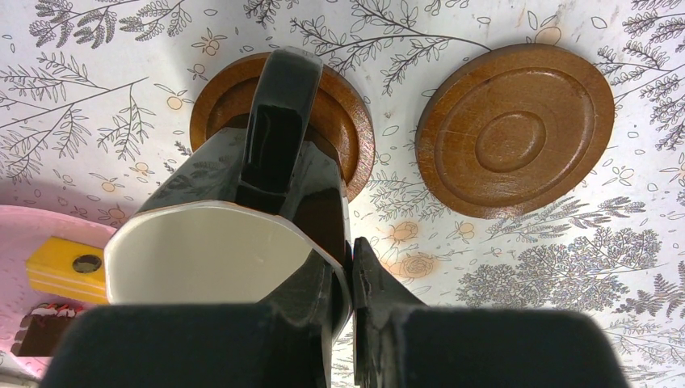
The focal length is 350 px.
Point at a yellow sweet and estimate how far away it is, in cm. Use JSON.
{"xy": [65, 266], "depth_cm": 25.0}
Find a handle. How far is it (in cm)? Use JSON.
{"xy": [291, 74], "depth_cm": 10.2}
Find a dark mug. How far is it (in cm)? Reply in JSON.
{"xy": [236, 229], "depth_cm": 15.3}
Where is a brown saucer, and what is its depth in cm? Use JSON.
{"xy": [517, 120], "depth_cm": 19.8}
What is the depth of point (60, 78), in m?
0.195
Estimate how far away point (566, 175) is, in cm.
21.4
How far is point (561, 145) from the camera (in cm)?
20.3
